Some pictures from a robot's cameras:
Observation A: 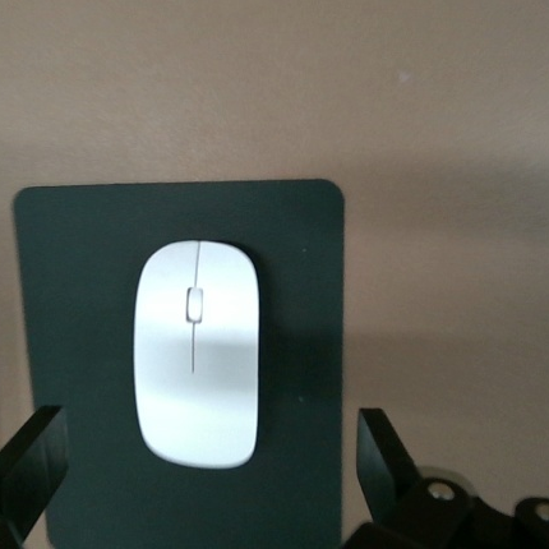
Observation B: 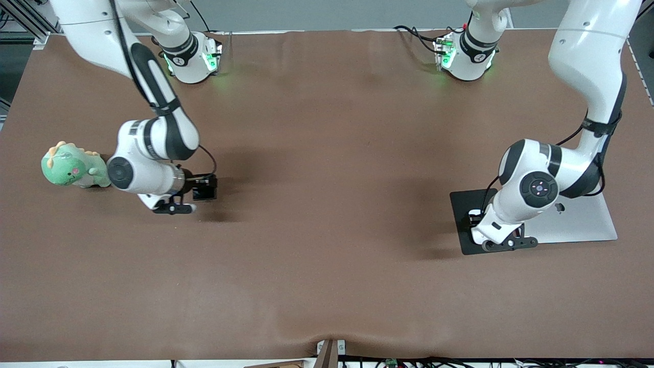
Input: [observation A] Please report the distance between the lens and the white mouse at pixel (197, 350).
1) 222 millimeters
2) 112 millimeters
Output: 1
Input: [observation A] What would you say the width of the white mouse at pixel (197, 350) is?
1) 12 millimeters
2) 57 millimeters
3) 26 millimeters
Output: 2
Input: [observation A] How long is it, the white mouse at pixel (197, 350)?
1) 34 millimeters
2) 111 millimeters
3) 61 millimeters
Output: 2
